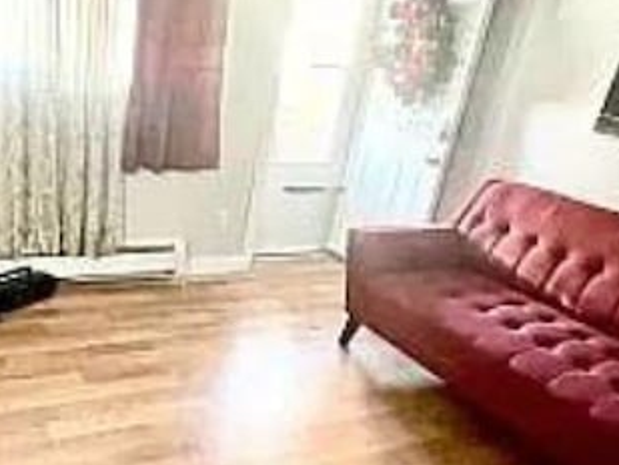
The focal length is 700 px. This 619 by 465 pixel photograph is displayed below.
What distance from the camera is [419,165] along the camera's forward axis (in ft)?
13.7

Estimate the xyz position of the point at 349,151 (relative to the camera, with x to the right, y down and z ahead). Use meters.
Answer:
(0.24, -0.52, 4.70)

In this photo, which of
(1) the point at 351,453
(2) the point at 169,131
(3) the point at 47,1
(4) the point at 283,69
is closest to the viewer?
(1) the point at 351,453

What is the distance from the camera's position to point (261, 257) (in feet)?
14.9

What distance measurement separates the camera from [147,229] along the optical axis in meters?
3.75

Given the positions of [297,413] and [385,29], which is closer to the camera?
[297,413]

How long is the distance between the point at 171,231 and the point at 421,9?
1823 mm

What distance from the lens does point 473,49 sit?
12.7 feet

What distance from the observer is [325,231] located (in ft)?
15.9

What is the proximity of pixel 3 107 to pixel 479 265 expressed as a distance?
2.29 meters

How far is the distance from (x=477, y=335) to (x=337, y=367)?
74cm

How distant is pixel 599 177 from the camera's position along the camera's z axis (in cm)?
345

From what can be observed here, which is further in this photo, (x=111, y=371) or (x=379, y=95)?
(x=379, y=95)

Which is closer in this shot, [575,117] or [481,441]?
[481,441]

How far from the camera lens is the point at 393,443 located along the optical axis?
8.66 ft

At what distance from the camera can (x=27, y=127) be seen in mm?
3111

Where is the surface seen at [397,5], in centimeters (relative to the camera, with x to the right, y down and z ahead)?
(48, -128, 421)

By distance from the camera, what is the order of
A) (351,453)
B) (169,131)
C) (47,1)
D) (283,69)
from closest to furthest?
(351,453), (47,1), (169,131), (283,69)

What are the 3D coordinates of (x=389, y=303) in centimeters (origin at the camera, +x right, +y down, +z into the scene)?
(32, 30, 301)

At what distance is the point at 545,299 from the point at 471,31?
155cm

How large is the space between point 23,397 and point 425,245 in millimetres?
1877

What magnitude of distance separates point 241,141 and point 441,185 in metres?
1.16

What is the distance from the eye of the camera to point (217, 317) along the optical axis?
3.51 m
